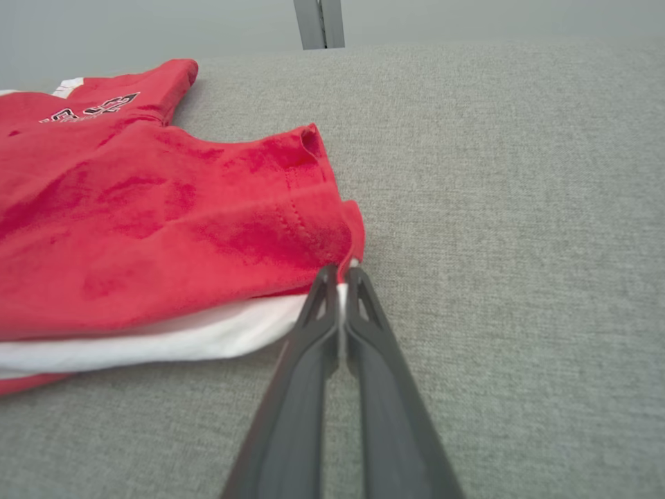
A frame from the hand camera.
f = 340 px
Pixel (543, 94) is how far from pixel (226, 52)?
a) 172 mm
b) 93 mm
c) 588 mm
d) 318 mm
c
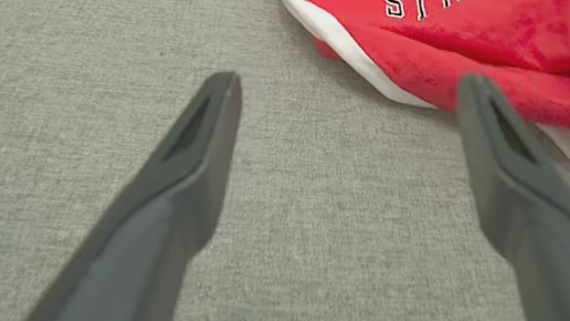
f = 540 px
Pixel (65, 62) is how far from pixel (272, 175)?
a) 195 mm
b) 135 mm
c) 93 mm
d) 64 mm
c
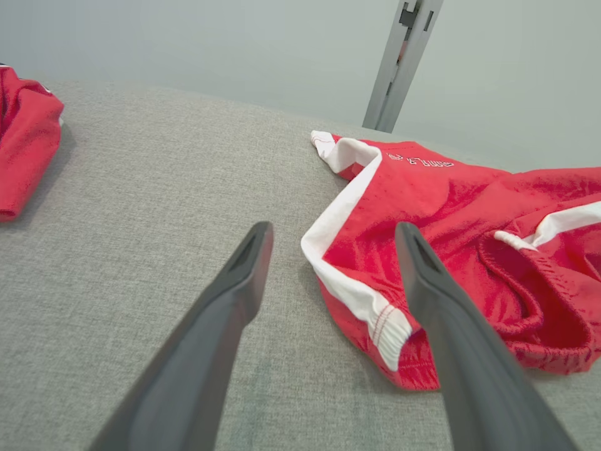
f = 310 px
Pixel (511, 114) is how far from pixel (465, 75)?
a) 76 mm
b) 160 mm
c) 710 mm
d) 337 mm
b
